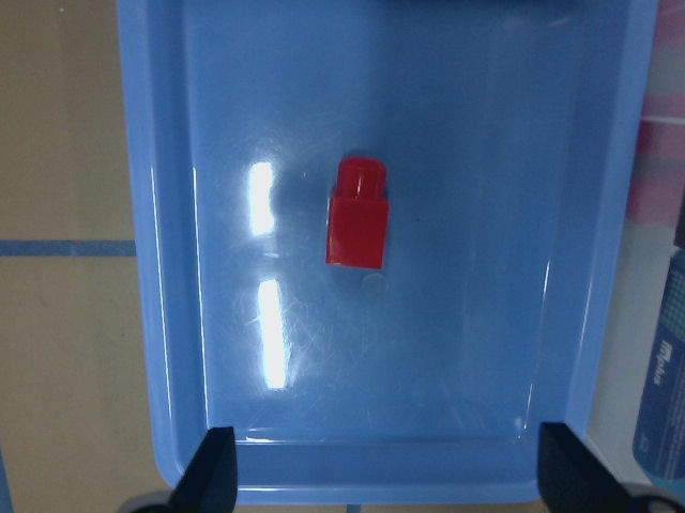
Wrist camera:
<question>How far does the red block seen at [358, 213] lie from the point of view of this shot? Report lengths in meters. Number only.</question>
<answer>0.265</answer>
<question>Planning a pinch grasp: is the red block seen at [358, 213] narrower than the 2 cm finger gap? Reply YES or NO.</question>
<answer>NO</answer>
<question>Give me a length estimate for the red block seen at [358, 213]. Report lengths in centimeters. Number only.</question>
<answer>5.9</answer>
